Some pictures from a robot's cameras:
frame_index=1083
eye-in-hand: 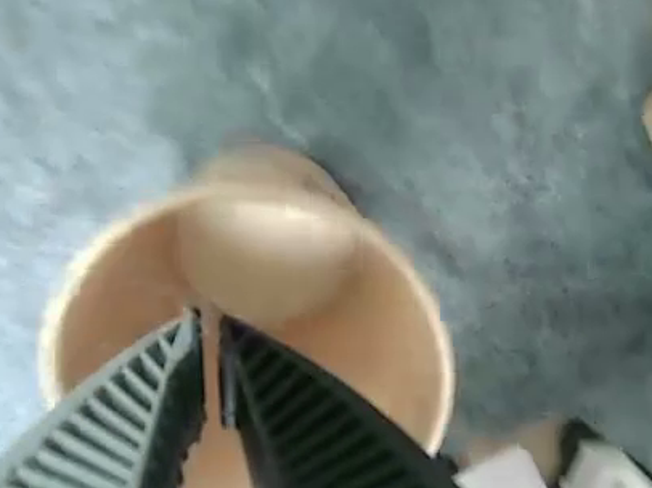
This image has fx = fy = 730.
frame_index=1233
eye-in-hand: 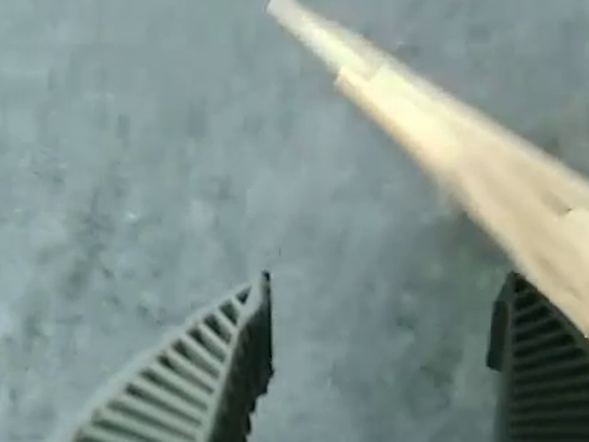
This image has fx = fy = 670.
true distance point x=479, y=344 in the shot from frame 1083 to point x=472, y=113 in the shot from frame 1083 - 7.3 centimetres
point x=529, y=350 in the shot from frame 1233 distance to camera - 10.2 centimetres
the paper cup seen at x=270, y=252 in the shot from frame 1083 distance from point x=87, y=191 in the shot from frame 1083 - 5.3 centimetres
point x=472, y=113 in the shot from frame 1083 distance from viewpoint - 19.2 centimetres
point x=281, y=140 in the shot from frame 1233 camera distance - 23.0 centimetres
